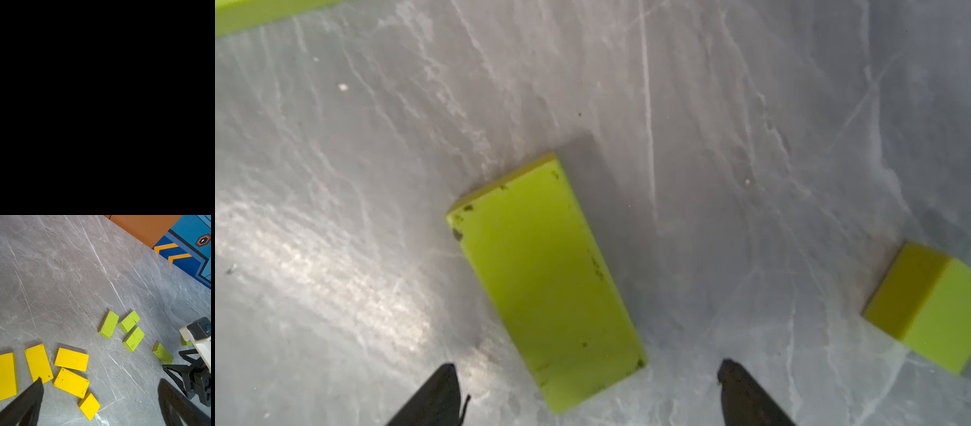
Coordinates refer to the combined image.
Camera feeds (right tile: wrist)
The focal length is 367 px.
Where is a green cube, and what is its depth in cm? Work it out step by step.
Location: (934, 306)
Opposite edges: (908, 347), (962, 261)
Size in pixels = √((962 - 908)² + (347 - 261)²) = 102 px
Actual size ≈ 3.0 cm
Depth = focal length × actual size / size in pixels = 367 × 3.0 / 102 = 10.8 cm
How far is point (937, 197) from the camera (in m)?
0.130
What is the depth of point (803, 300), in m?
0.126
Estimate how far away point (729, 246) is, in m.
0.118
